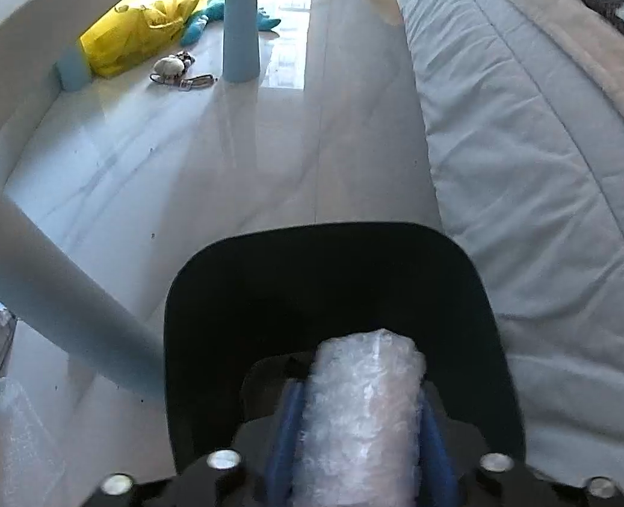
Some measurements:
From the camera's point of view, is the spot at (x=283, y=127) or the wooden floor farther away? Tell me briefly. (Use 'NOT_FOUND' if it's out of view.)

NOT_FOUND

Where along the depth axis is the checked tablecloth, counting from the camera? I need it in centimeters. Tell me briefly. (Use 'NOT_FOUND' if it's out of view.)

NOT_FOUND

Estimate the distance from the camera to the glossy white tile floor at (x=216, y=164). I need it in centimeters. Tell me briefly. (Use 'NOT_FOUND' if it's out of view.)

63.9 cm from the camera.

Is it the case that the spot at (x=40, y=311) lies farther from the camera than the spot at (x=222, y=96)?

No.

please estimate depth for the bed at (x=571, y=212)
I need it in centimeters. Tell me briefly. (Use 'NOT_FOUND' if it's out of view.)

It's roughly 19.1 cm from the lens.

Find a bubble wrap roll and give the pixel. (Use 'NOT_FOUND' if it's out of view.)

(x=361, y=435)

